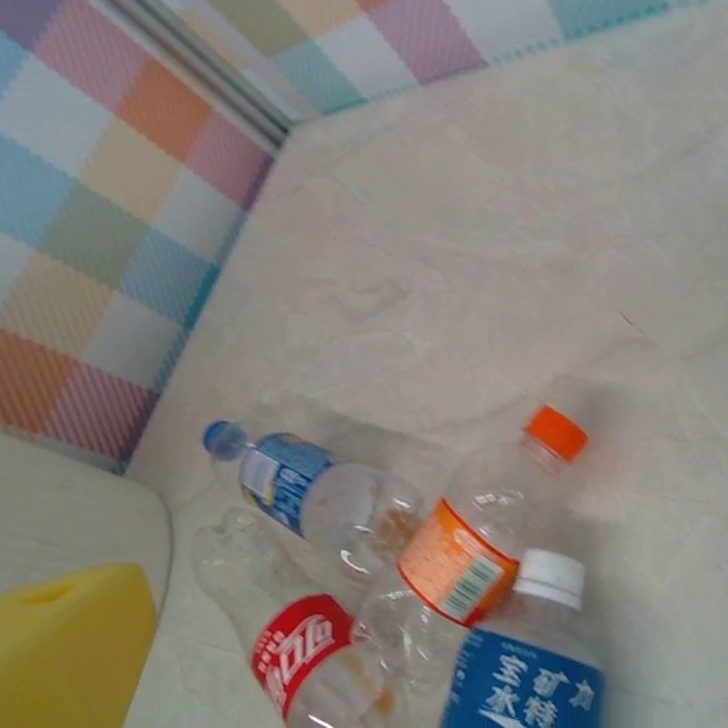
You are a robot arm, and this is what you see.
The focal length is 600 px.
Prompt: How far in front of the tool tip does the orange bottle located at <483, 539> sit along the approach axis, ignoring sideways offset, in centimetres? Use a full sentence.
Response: In the pointing direction, the distance still to close between the jaws and the orange bottle located at <483, 539> is 14.9 centimetres.

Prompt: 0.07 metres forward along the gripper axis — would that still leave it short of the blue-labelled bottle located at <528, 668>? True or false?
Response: True.

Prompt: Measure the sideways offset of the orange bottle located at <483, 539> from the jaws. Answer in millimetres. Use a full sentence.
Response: In the left-right direction, the orange bottle located at <483, 539> is displaced from the claw by 19 millimetres to the right.

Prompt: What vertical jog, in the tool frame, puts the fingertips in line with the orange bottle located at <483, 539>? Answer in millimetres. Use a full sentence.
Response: The gripper's vertical error to the orange bottle located at <483, 539>, expressed in its own frame, is 125 millimetres down.

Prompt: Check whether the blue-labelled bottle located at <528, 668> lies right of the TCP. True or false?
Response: True.

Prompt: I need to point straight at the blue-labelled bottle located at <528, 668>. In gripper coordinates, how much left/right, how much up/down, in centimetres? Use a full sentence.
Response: To center the blue-labelled bottle located at <528, 668> on the tool axis, the gripper moves 3.5 centimetres to the right and 14.3 centimetres down.

